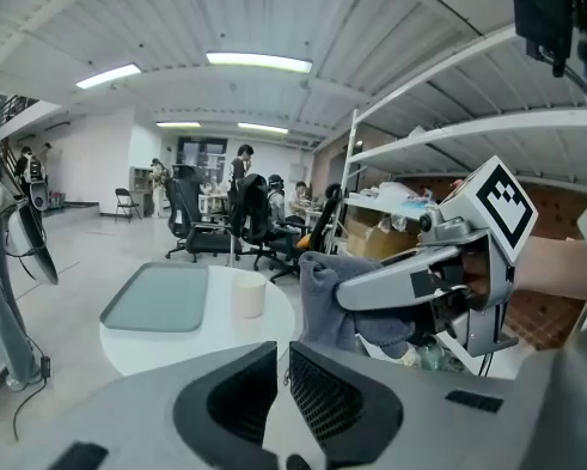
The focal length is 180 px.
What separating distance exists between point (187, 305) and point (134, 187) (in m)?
5.032

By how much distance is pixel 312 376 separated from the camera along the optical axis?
0.258 ft

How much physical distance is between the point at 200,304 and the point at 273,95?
159.36 inches

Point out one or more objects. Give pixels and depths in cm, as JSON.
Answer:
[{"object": "mug", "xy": [248, 297], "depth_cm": 38.3}]

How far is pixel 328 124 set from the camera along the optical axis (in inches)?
166.75

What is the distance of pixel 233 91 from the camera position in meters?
3.023

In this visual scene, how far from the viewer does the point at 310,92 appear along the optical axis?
2.904m

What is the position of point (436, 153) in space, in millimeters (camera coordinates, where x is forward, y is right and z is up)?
(920, 877, 513)

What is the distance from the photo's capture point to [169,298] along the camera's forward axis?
400 mm

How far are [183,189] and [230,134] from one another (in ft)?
13.864

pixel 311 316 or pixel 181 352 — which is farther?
pixel 181 352

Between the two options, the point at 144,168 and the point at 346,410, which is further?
the point at 144,168

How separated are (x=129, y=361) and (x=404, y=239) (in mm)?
1519

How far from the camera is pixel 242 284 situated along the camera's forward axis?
40.0 centimetres

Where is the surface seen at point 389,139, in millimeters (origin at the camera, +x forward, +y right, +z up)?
(2151, 1268, 1283)

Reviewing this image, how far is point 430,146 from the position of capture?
0.869 metres

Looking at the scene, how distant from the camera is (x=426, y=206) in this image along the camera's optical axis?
0.834 m

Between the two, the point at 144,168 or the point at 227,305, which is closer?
the point at 227,305
